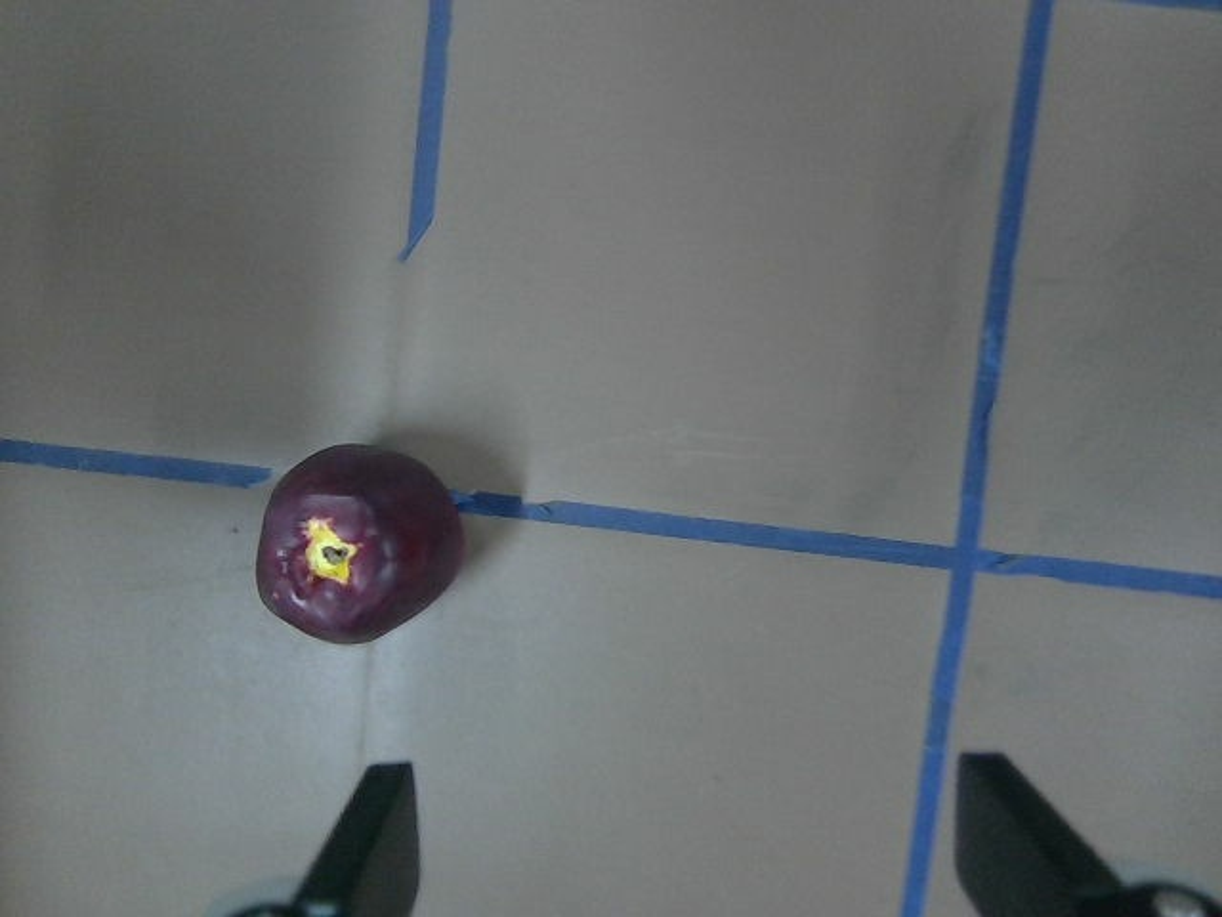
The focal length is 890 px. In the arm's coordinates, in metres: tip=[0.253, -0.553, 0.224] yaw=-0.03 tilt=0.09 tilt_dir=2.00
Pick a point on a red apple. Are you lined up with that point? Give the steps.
Red apple: at (363, 530)
Going straight down, the gripper lands at: (664, 574)
Error right in the image ≈ -0.107 m
Error up in the image ≈ 0.030 m
Image right, in the arm's axes = (cos(yaw), sin(yaw)) = (cos(-0.03), sin(-0.03)) = (1.000, -0.030)
Image up, in the arm's axes = (-sin(yaw), cos(yaw)) = (0.030, 1.000)
Move = error right × image right + error up × image up = -0.107 × (1.000, -0.030) + 0.030 × (0.030, 1.000) = (-0.106, 0.033) m
Target = tip + move = (0.253, -0.553) + (-0.106, 0.033) = (0.147, -0.520) m
Length of the move = √((-0.106)² + 0.033²) = 0.111 m
Lined up (within 0.02 m)? 0.111 ≥ 0.02, so no
